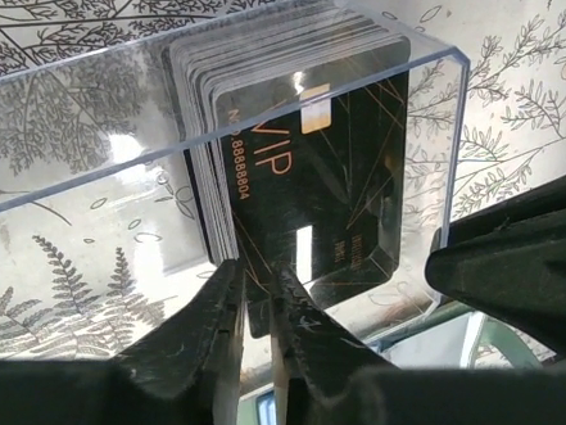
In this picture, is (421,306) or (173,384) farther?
(421,306)

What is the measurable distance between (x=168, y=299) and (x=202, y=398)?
151 mm

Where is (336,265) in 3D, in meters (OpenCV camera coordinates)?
(0.016, 0.016, 0.170)

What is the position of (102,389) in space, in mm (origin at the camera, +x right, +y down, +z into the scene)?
(-13, 12, 38)

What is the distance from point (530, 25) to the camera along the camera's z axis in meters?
0.222

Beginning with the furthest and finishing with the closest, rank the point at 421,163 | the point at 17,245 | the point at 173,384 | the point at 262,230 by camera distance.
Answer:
the point at 421,163 > the point at 17,245 > the point at 262,230 > the point at 173,384

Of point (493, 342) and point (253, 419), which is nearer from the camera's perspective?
point (253, 419)

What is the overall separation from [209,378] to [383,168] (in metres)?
0.094

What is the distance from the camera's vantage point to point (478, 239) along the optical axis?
0.152m

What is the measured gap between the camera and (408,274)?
28.0 centimetres

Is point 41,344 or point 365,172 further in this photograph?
point 41,344

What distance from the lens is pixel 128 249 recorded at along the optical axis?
193 millimetres

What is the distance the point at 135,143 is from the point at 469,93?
0.452 feet

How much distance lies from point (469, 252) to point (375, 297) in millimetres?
130

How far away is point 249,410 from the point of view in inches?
11.08

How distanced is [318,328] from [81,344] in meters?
0.143

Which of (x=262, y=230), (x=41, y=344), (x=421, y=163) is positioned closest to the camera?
(x=262, y=230)

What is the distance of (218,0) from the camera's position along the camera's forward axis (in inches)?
6.27

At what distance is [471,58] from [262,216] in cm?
12.3

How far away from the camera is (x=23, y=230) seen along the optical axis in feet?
0.561

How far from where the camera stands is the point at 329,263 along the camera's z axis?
16.9 cm

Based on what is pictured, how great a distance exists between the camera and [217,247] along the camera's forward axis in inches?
7.80

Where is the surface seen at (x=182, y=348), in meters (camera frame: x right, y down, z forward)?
(-0.016, 0.021, 0.085)
